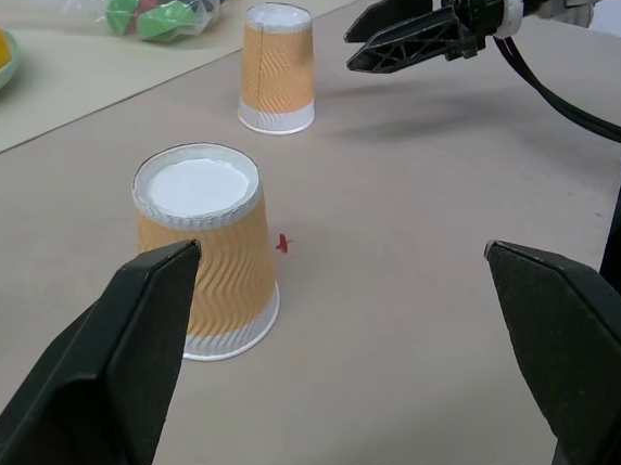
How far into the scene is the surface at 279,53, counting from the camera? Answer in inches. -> Looks like 12.6 inches.
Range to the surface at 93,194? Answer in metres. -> Roughly 0.299 metres from the viewpoint.
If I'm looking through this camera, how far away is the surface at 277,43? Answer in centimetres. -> It's about 31.7 centimetres away.
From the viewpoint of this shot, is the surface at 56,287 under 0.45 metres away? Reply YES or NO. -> YES.
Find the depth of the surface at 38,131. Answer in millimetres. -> That's 348 millimetres.
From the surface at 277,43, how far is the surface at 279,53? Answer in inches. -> Approximately 0.3 inches.
